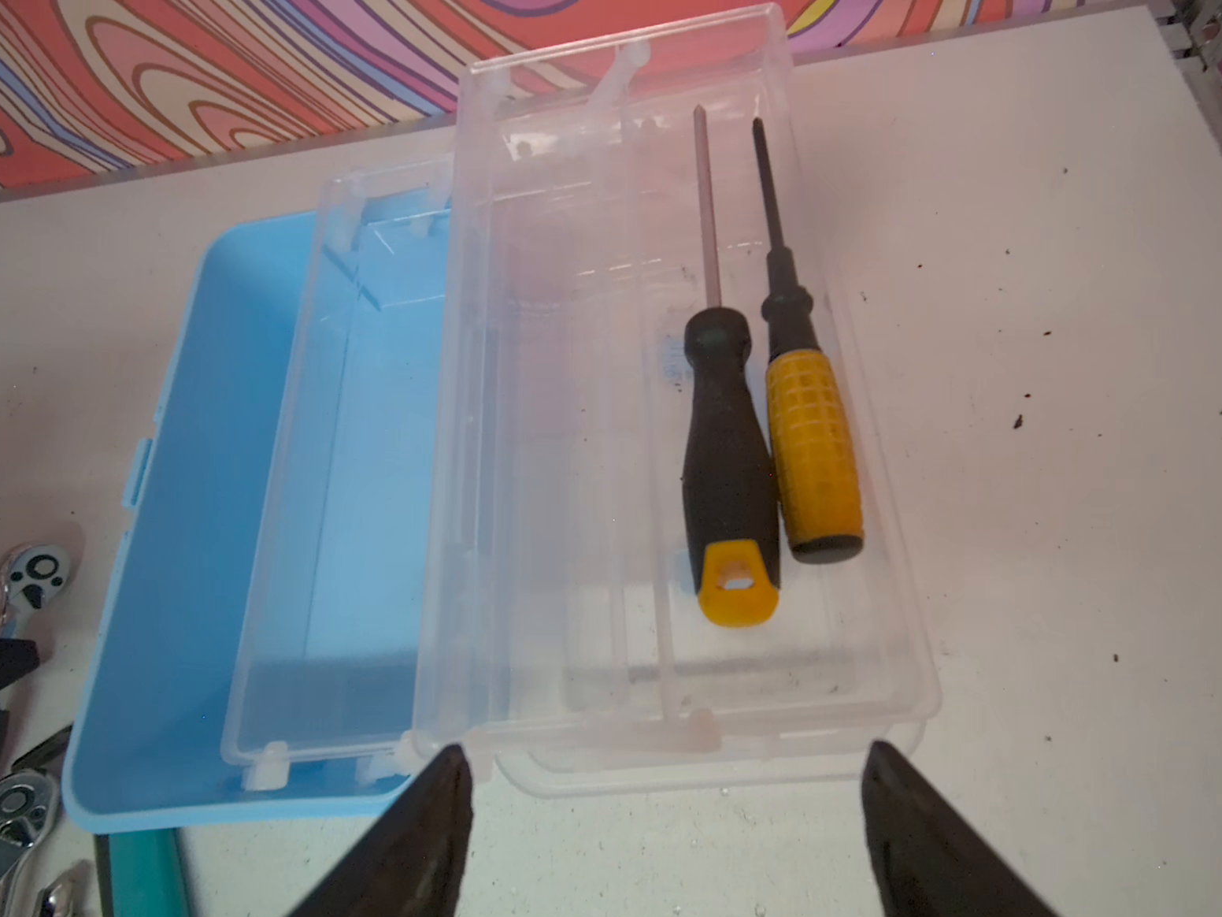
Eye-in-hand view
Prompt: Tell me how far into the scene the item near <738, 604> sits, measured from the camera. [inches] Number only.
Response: 5.2

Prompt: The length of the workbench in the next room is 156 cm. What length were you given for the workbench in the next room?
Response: 156 cm

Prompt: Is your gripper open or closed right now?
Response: Your gripper is open, with its two fingers spread apart.

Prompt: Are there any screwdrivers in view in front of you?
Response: Yes, there are screwdrivers in the clear plastic tray.

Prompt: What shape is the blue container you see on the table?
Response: The blue container is rectangular with rounded corners.

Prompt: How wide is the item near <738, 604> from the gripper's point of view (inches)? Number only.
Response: 0.7

